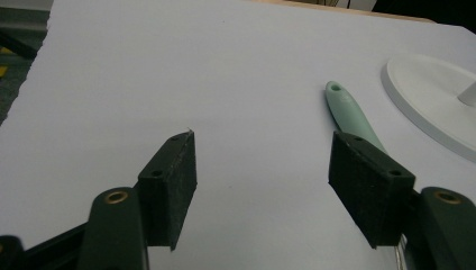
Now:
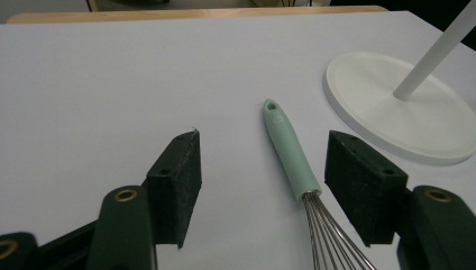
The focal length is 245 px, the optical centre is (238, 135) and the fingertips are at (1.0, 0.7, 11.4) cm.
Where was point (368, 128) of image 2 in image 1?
[436, 125]
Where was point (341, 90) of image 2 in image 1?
[403, 86]
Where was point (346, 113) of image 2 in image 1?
[410, 107]
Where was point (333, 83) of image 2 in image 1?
[395, 79]
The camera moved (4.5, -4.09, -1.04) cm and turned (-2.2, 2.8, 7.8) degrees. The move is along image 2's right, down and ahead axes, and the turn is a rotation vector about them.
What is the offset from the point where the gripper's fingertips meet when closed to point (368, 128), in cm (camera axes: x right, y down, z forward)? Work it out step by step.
Match in image 1: (436, 125)
Lens distortion: small
Corrected for the turn = (436, 125) rotated by (2.2, -2.8, -7.8) degrees = (414, 91)
Parallax in x = 414 − 368 = 46 px
Pixels from centre = 414 − 238 = 176 px
Depth = (focal length × move right − pixels from centre × move ahead) / parallax = (245 × 4.5 − 176 × (-1.04)) / 46 = (1102.5 − (-183.04)) / 46 = 1285.54 / 46 = 27.9 cm
Right of the camera ≈ 15.1 cm
Down from the camera ≈ -0.7 cm
From the fingertips = (right, down, depth) − fingertips = (15.1, -0.7, 27.9) − (1.0, 0.7, 11.4) = (14.1, -1.4, 16.5) cm
Is that point where the fingertips would close? no
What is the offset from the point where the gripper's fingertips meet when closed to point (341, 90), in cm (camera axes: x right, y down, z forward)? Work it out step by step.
Match in image 1: (403, 86)
Lens distortion: small
Corrected for the turn = (403, 86) rotated by (2.2, -2.8, -7.8) degrees = (379, 57)
Parallax in x = 379 − 341 = 38 px
Pixels from centre = 379 − 238 = 141 px
Depth = (focal length × move right − pixels from centre × move ahead) / parallax = (245 × 4.5 − 141 × (-1.04)) / 38 = (1102.5 − (-146.64)) / 38 = 1249.14 / 38 = 32.9 cm
Right of the camera ≈ 14.0 cm
Down from the camera ≈ -6.0 cm
From the fingertips = (right, down, depth) − fingertips = (14.0, -6.0, 32.9) − (1.0, 0.7, 11.4) = (13.0, -6.7, 21.5) cm
Is that point where the fingertips would close? no
